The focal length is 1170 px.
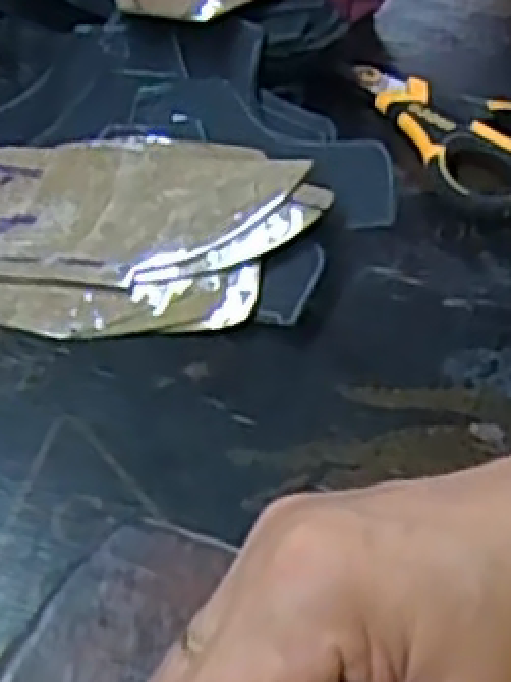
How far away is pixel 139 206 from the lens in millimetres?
443

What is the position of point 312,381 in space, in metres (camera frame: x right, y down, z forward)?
(0.020, 0.014, 0.409)

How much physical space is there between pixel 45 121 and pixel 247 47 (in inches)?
3.71

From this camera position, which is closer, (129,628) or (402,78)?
(129,628)

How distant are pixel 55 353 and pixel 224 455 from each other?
0.072 m

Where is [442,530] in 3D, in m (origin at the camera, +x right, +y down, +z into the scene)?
(0.039, 0.039, 0.244)

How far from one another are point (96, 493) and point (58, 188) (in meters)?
0.136

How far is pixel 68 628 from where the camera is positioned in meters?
0.315

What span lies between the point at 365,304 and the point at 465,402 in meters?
0.056

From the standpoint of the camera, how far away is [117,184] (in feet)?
1.480

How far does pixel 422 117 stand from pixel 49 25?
167 millimetres

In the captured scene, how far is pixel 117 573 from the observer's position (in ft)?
1.073

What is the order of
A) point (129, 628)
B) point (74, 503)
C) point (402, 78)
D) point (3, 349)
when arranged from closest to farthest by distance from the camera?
point (129, 628) < point (74, 503) < point (3, 349) < point (402, 78)

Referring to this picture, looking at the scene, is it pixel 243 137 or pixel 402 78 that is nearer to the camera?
pixel 243 137

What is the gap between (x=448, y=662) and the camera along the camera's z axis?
237 mm

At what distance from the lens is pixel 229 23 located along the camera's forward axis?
49.6cm

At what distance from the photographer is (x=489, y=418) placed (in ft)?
1.323

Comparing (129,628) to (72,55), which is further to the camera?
(72,55)

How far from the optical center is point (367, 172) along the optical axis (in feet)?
1.471

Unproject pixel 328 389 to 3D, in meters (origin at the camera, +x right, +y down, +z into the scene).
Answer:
(0.026, 0.017, 0.407)

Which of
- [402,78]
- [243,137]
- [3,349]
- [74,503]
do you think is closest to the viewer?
[74,503]

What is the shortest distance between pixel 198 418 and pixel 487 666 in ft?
0.576

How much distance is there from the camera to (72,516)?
362 millimetres
